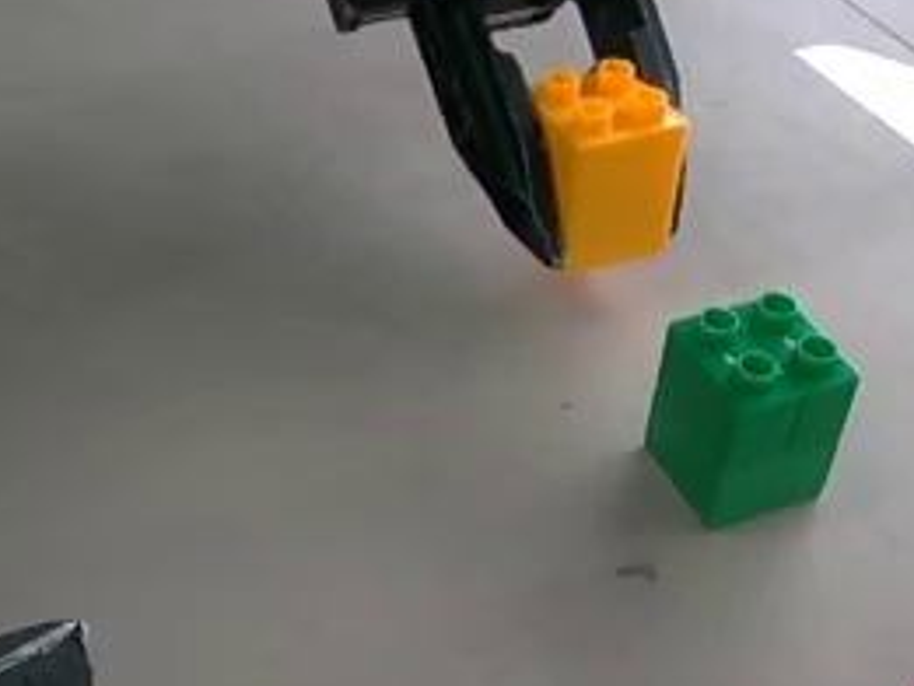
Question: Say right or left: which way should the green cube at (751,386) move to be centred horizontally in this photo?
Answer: left

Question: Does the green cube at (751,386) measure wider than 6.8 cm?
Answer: no

